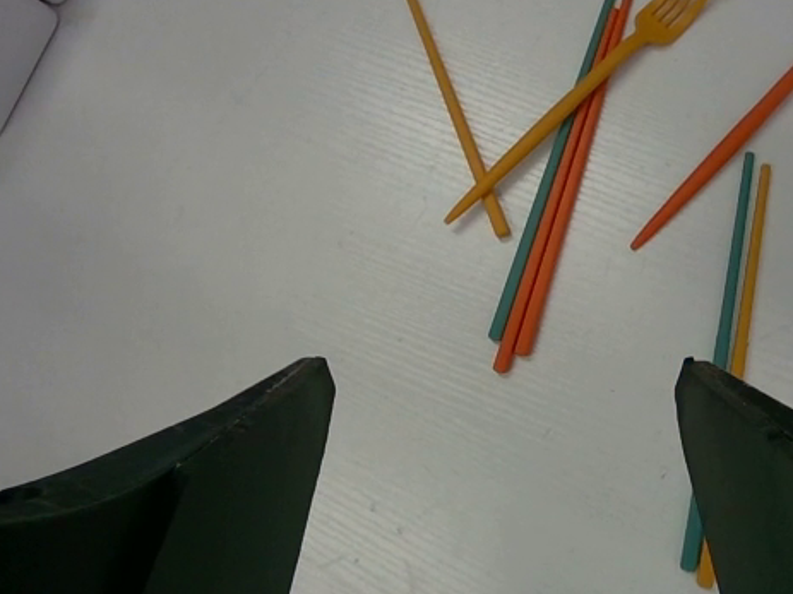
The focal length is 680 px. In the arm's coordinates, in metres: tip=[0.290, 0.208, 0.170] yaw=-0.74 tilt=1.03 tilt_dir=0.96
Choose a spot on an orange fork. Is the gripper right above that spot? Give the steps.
Orange fork: pixel (780, 77)
Spot straight below the gripper: (583, 382)
Offset right in the image ≈ 0.094 m
Offset up in the image ≈ 0.139 m
Image right, in the arm's axes = (cos(yaw), sin(yaw)) = (cos(-0.74), sin(-0.74)) = (0.738, -0.674)
Image up, in the arm's axes = (-sin(yaw), cos(yaw)) = (0.674, 0.738)
Move = offset right · image right + offset up · image up = 0.094 · (0.738, -0.674) + 0.139 · (0.674, 0.738) = (0.163, 0.039) m
Target = tip + move = (0.290, 0.208) + (0.163, 0.039) = (0.453, 0.247) m
Length of the move = √(0.163² + 0.039²) = 0.168 m
Lined up (within 0.02 m)? 0.168 ≥ 0.02, so no
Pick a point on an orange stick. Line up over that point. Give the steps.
Orange stick: pixel (446, 86)
Spot straight below the gripper: (583, 382)
Offset right in the image ≈ -0.066 m
Offset up in the image ≈ 0.150 m
Image right, in the arm's axes = (cos(yaw), sin(yaw)) = (cos(-0.74), sin(-0.74)) = (0.738, -0.674)
Image up, in the arm's axes = (-sin(yaw), cos(yaw)) = (0.674, 0.738)
Move = offset right · image right + offset up · image up = -0.066 · (0.738, -0.674) + 0.150 · (0.674, 0.738) = (0.052, 0.155) m
Target = tip + move = (0.290, 0.208) + (0.052, 0.155) = (0.342, 0.363) m
Length of the move = √(0.052² + 0.155²) = 0.163 m
Lined up already (within 0.02 m)? 0.163 ≥ 0.02, so no
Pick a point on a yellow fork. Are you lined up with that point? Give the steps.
Yellow fork: pixel (595, 74)
Spot straight below the gripper: (583, 382)
Offset right in the image ≈ 0.010 m
Offset up in the image ≈ 0.143 m
Image right, in the arm's axes = (cos(yaw), sin(yaw)) = (cos(-0.74), sin(-0.74)) = (0.738, -0.674)
Image up, in the arm's axes = (-sin(yaw), cos(yaw)) = (0.674, 0.738)
Move = offset right · image right + offset up · image up = 0.010 · (0.738, -0.674) + 0.143 · (0.674, 0.738) = (0.104, 0.099) m
Target = tip + move = (0.290, 0.208) + (0.104, 0.099) = (0.394, 0.307) m
Length of the move = √(0.104² + 0.099²) = 0.144 m
Lined up (within 0.02 m)? 0.144 ≥ 0.02, so no
